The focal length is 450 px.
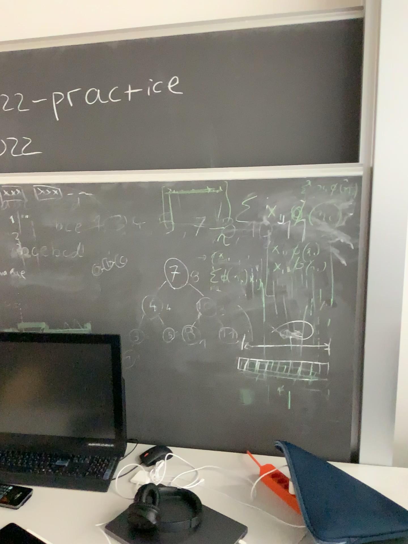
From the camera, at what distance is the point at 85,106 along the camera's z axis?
60.2 inches

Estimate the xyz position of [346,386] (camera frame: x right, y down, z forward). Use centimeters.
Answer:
(45, 38, 142)

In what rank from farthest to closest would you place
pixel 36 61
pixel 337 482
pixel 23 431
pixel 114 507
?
1. pixel 36 61
2. pixel 23 431
3. pixel 114 507
4. pixel 337 482

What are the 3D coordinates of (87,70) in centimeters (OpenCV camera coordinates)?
(-39, -65, 151)

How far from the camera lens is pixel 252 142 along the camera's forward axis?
1.44 meters

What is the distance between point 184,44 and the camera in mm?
1428

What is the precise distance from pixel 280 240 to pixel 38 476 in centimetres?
104

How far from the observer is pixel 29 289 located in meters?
1.59

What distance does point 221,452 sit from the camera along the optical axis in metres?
1.52

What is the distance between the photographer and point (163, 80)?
146 cm

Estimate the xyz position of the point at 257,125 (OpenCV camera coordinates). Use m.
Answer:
(0.17, -0.44, 1.43)

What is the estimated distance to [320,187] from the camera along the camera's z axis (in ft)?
4.33

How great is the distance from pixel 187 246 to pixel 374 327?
2.04ft

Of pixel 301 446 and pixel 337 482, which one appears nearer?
pixel 337 482

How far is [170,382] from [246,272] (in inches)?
18.6

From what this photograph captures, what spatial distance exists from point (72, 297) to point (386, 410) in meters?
1.08

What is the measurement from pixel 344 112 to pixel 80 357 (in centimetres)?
108

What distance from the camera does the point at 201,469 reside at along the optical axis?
142 centimetres

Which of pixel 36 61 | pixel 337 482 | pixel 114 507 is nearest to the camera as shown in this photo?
pixel 337 482

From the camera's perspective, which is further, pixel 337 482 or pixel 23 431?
pixel 23 431

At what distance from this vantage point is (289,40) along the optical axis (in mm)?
1360

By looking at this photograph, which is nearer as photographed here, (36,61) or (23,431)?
(23,431)

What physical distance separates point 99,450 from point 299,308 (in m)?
0.76
